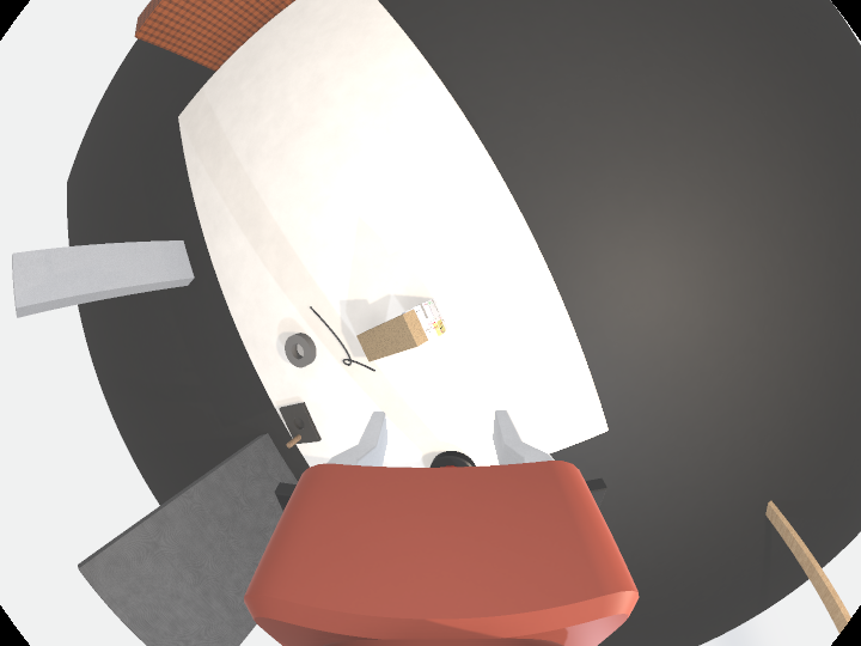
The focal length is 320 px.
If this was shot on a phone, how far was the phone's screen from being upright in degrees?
72 deg

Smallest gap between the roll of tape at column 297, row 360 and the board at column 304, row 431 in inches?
3 in

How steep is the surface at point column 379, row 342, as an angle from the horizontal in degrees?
26 deg

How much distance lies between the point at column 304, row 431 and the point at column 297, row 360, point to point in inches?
7 in

